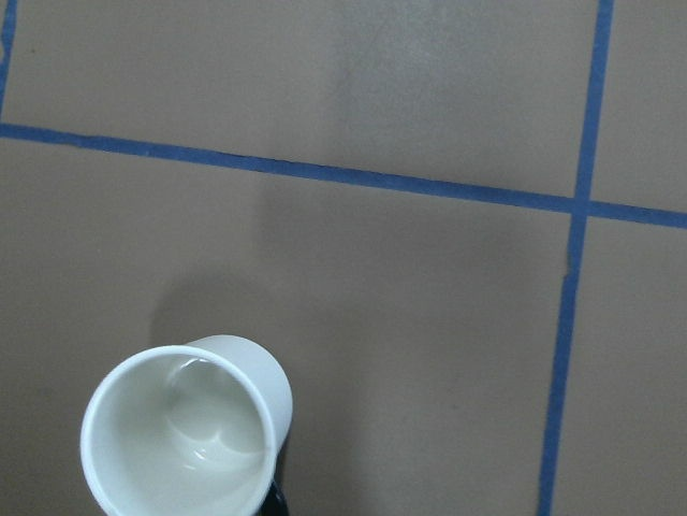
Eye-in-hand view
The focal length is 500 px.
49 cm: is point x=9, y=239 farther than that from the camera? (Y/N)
N

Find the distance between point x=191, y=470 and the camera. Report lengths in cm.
29.6

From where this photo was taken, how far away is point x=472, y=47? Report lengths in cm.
32.8

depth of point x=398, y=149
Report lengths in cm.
33.0

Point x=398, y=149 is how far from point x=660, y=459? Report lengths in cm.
26.7

